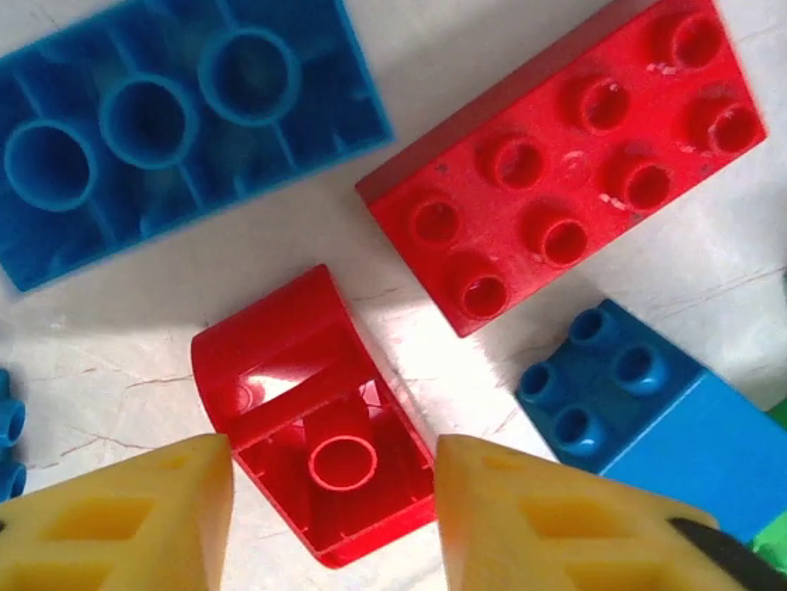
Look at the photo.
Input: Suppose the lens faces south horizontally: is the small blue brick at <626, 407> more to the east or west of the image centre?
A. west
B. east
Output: A
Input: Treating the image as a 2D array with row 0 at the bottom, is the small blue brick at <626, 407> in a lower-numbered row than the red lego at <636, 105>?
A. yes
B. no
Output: A
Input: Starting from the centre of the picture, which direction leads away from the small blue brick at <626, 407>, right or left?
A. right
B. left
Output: B
